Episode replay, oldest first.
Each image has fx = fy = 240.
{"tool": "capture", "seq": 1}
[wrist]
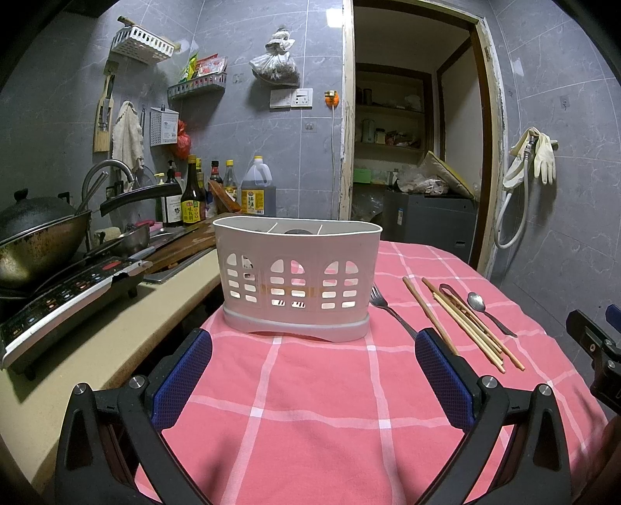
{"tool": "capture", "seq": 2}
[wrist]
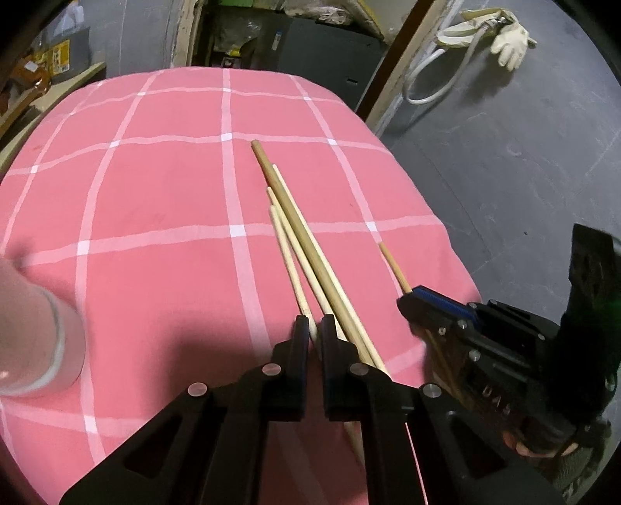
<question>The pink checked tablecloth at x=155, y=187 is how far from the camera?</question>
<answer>approx. 13.4 centimetres</answer>
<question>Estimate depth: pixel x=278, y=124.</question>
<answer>approx. 21.2 centimetres</answer>
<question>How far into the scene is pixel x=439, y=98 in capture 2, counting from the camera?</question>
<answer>approx. 61.2 centimetres</answer>
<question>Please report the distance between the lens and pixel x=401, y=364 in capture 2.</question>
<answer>approx. 13.1 centimetres</answer>
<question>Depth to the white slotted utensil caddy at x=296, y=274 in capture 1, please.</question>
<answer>approx. 23.8 centimetres</answer>
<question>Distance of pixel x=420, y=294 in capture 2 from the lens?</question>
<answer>approx. 15.1 centimetres</answer>
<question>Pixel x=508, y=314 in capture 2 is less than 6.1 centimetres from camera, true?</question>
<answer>no</answer>
